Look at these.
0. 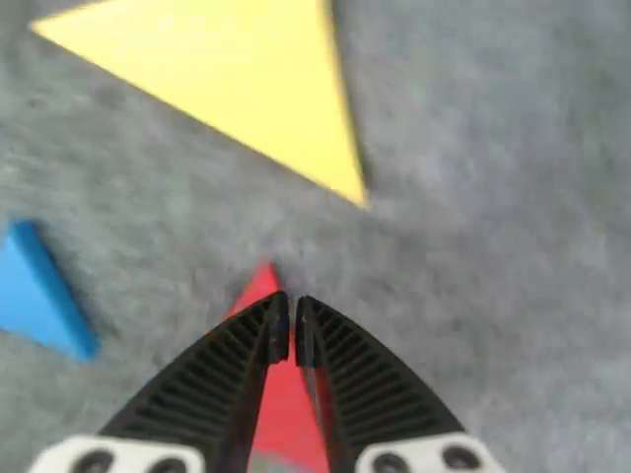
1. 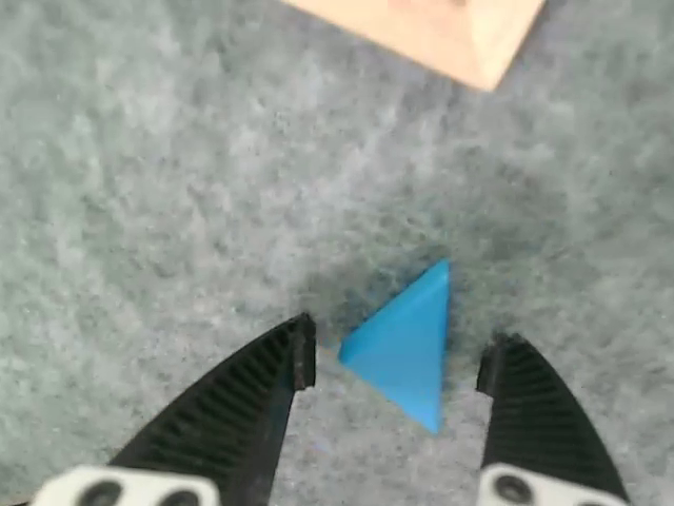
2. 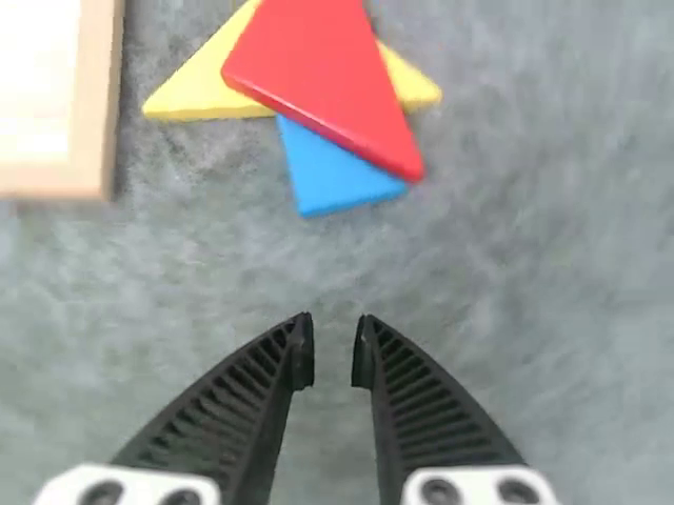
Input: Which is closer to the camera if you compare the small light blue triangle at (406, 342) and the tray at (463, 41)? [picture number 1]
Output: the tray
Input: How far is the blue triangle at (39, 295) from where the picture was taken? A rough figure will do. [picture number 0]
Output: approx. 14 cm
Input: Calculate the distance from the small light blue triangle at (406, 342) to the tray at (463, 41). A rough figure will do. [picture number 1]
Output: approx. 7 cm
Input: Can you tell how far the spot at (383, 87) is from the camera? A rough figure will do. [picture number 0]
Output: approx. 13 cm
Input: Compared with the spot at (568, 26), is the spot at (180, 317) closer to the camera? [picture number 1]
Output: no
